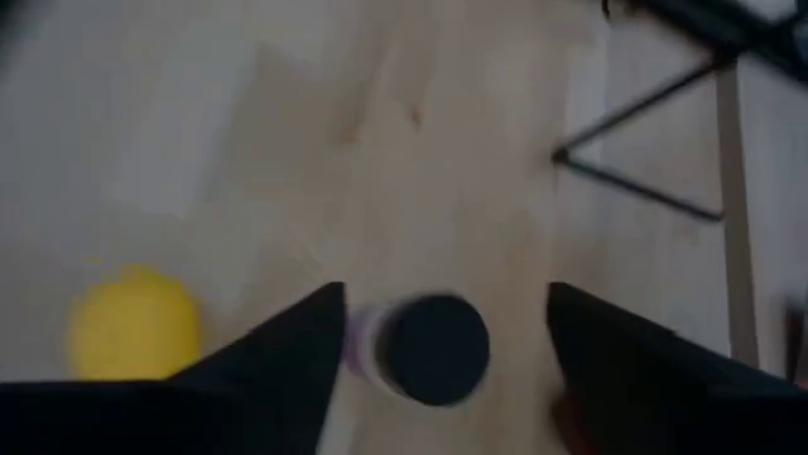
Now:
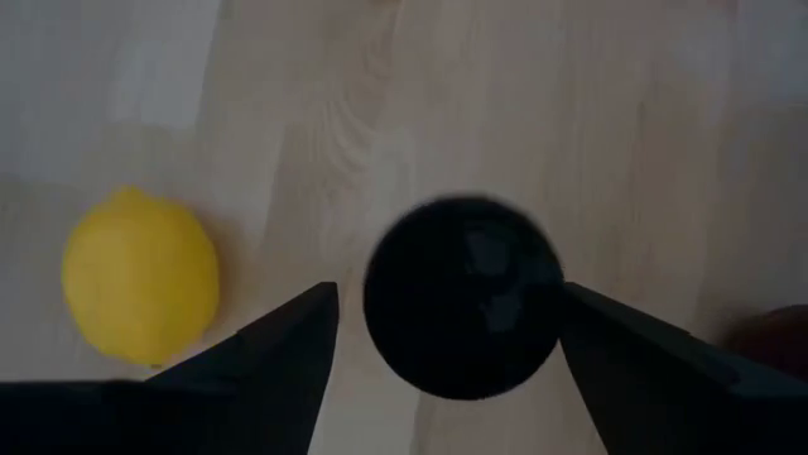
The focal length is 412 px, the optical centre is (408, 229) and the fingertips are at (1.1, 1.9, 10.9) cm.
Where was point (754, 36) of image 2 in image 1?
[566, 202]
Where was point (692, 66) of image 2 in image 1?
[533, 216]
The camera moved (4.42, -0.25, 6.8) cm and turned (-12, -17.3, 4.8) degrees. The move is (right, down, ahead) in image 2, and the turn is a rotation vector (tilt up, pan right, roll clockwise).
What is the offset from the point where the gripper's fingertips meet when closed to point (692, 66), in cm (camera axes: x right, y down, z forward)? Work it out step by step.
Match in image 1: (533, 216)
Lens distortion: small, but the parallax is too slight for a reliable depth
Depth by eye: about 20.4 cm
Right of the camera: about 14.3 cm
Down from the camera: about -8.2 cm
Offset = (right, down, depth) - fingertips = (14.3, -8.2, 20.4) - (1.1, 1.9, 10.9) = (13.2, -10.1, 9.5) cm
Between the fingers? no
